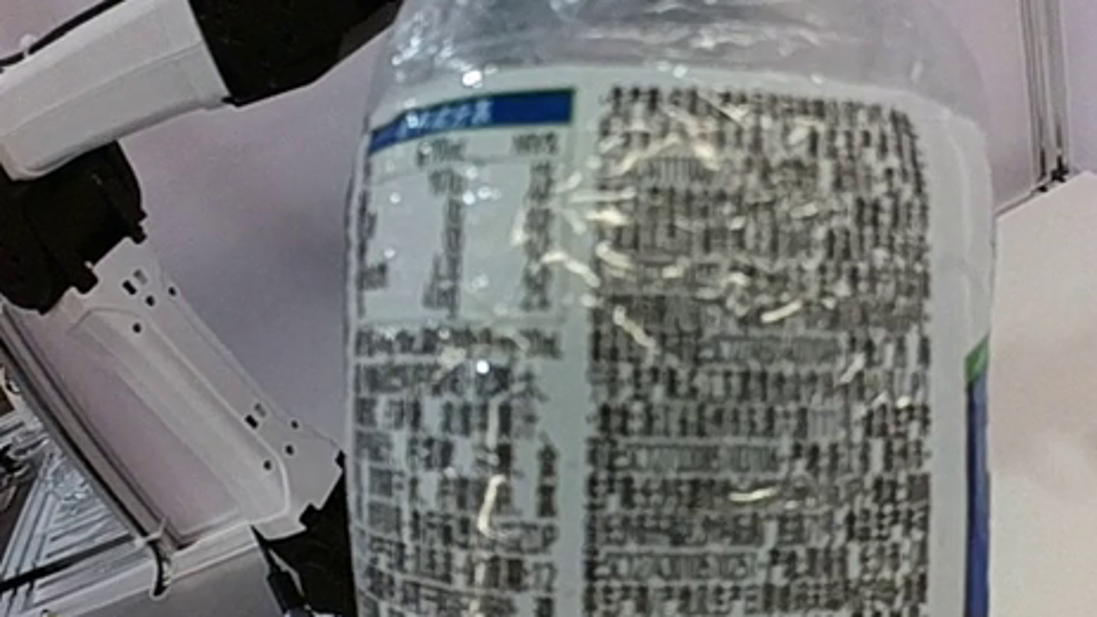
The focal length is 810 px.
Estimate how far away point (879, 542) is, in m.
0.053
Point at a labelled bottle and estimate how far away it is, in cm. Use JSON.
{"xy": [670, 309], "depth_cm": 5.3}
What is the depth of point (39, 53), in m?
0.290
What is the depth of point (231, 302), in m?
0.622
